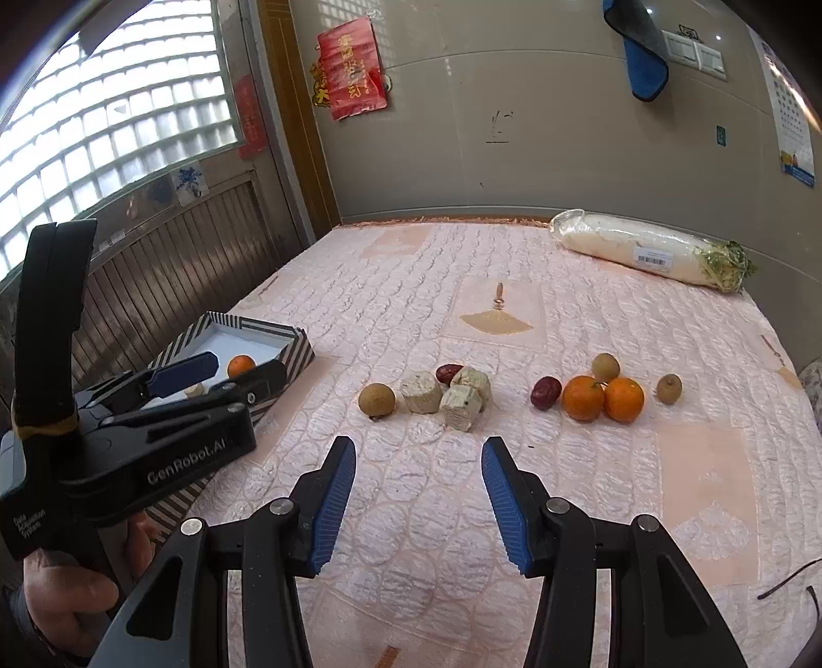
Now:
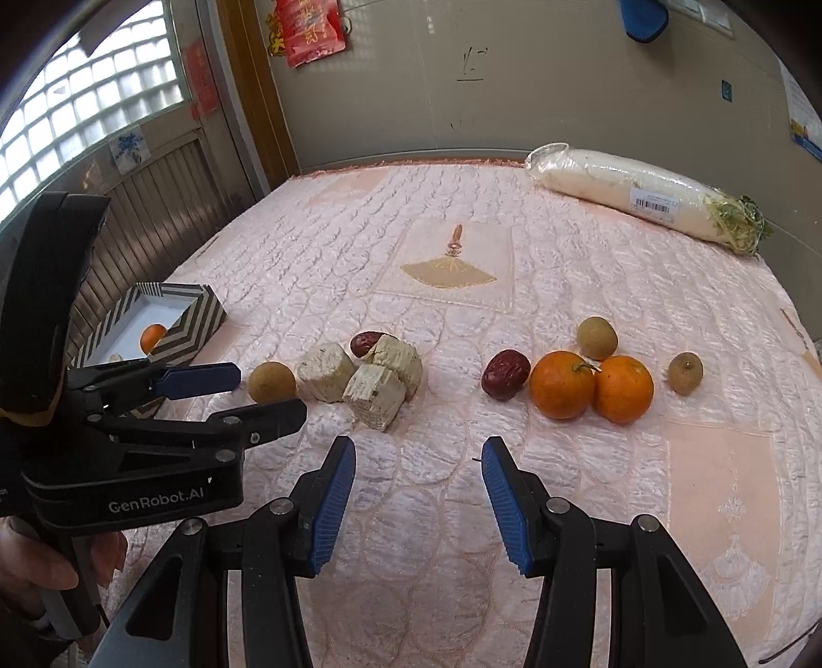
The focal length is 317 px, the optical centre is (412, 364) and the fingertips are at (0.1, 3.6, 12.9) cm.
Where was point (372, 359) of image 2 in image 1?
[459, 381]
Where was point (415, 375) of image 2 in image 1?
[488, 393]
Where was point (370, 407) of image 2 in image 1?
[463, 412]
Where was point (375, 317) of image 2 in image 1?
[447, 355]
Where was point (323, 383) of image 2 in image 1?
[422, 398]
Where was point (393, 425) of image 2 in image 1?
[473, 427]
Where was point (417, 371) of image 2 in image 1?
[488, 391]
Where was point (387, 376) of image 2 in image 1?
[472, 392]
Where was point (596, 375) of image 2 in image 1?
[605, 390]
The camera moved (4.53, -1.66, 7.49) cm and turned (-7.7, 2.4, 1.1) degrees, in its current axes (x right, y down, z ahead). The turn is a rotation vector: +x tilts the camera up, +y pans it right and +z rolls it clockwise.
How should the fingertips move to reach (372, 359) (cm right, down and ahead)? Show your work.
Match in image 1: (459, 381)
Lens distortion: small
Without the rotation = (459, 381) rotated by (7.7, -2.4, -1.1) degrees = (445, 338)
Shift in x = 445 − 372 = 73 px
Pixels from centre = 445 − 412 = 33 px
Depth = (focal length × move right − pixels from centre × move ahead) ÷ shift = (317 × 4.53 − 33 × 7.49) ÷ 73 = (1436.01 − 247.17) ÷ 73 = 1188.84 ÷ 73 = 16.3 cm
Right of the camera = (x − centre x) × depth ÷ focal length = (372 − 412) × 16.3 ÷ 317 = -2.1 cm
Down from the camera = (y − centre y) × depth ÷ focal length = (359 − 364) × 16.3 ÷ 317 = -0.3 cm
From the fingertips = (right, down, depth) − fingertips = (-2.1, -0.3, 16.3) − (0.1, 3.6, 12.9) = (-2.2, -3.9, 3.4) cm
Would closing now pinch that exact spot? no
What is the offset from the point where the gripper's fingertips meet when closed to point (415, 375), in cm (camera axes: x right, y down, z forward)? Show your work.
Match in image 1: (488, 393)
Lens distortion: small
Without the rotation = (488, 393) rotated by (7.7, -2.4, -1.1) degrees = (474, 349)
Shift in x = 474 − 415 = 59 px
Pixels from centre = 474 − 412 = 62 px
Depth = (focal length × move right − pixels from centre × move ahead) ÷ shift = (317 × 4.53 − 62 × 7.49) ÷ 59 = (1436.01 − 464.38) ÷ 59 = 971.63 ÷ 59 = 16.5 cm
Right of the camera = (x − centre x) × depth ÷ focal length = (415 − 412) × 16.5 ÷ 317 = 0.2 cm
Down from the camera = (y − centre y) × depth ÷ focal length = (375 − 364) × 16.5 ÷ 317 = 0.6 cm
From the fingertips = (right, down, depth) − fingertips = (0.2, 0.6, 16.5) − (0.1, 3.6, 12.9) = (0.1, -3.0, 3.6) cm
Would closing now pinch that exact spot? no
